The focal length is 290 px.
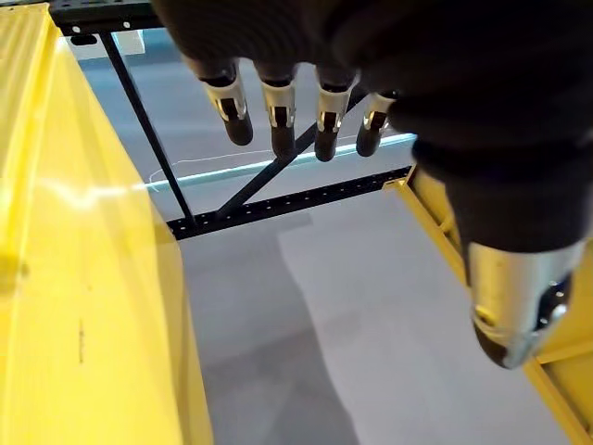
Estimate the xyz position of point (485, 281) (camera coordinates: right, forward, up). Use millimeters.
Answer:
(48, 77, -11)

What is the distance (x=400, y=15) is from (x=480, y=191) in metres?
0.036

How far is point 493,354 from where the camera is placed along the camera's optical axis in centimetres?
12.8

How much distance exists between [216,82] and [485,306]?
0.133 m

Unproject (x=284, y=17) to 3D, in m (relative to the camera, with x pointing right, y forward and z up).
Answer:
(-0.004, 0.058, 0.044)

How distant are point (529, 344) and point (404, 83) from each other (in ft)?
0.313

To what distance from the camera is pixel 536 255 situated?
6.3cm

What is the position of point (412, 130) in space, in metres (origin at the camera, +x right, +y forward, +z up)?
(0.022, 0.058, 0.022)

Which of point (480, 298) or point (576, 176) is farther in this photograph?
point (480, 298)

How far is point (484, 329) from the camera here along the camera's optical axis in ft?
0.314

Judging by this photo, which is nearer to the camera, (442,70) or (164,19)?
(442,70)

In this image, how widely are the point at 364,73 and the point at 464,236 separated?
1.76 inches

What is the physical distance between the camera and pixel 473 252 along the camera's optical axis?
0.239 ft

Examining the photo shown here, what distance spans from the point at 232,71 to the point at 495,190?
103 mm

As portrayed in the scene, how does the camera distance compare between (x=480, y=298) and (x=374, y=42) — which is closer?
(x=374, y=42)

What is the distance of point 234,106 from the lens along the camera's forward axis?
0.163 metres

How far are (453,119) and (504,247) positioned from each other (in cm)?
3.3

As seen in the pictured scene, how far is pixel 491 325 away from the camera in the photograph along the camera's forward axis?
90 millimetres

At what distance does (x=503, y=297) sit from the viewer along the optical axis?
3.09 inches

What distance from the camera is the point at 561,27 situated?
0.038 meters

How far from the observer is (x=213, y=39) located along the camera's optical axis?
0.067 meters
